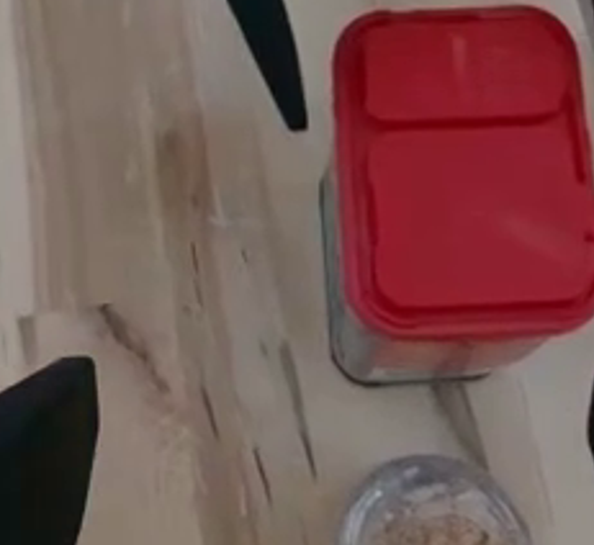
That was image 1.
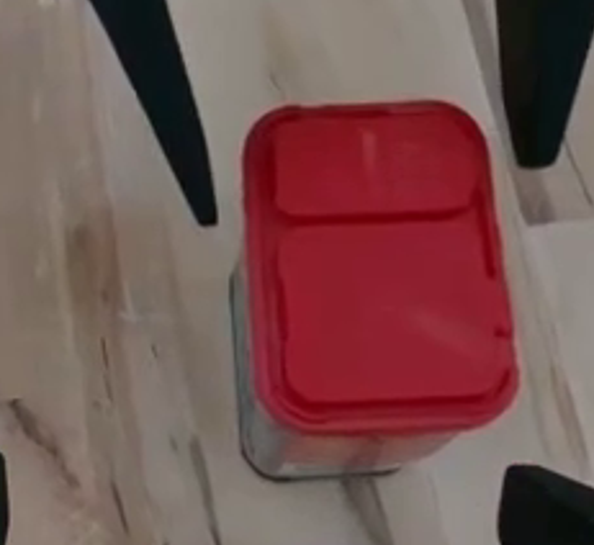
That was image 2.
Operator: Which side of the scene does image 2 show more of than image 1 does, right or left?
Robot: Right
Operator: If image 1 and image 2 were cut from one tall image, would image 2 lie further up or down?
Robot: Up
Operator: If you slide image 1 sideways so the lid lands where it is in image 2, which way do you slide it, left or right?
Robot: Left
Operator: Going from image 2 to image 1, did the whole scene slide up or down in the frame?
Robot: Up
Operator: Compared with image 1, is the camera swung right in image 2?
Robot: Yes
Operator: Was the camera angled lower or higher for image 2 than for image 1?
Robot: Higher
